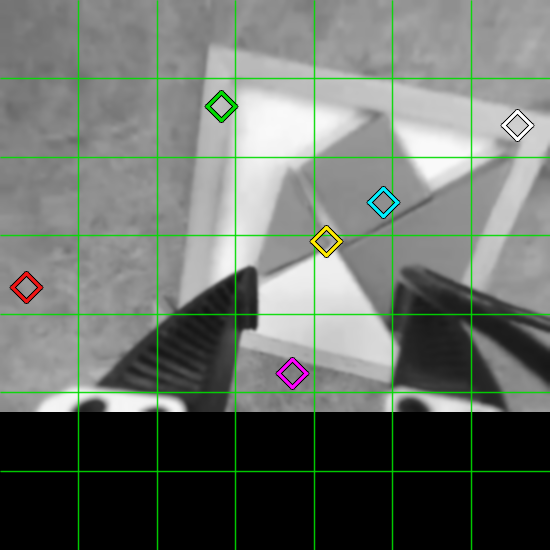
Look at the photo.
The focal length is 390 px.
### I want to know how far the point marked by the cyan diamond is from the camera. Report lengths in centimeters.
13.8 cm.

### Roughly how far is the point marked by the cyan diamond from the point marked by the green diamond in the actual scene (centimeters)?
6.7 cm.

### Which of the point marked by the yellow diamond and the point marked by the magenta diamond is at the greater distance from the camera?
The point marked by the magenta diamond.

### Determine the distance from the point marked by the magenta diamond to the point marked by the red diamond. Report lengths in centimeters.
13.3 cm.

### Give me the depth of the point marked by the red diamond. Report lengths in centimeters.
18.5 cm.

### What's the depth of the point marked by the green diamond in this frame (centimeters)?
13.8 cm.

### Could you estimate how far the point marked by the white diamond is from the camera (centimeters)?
12.8 cm.

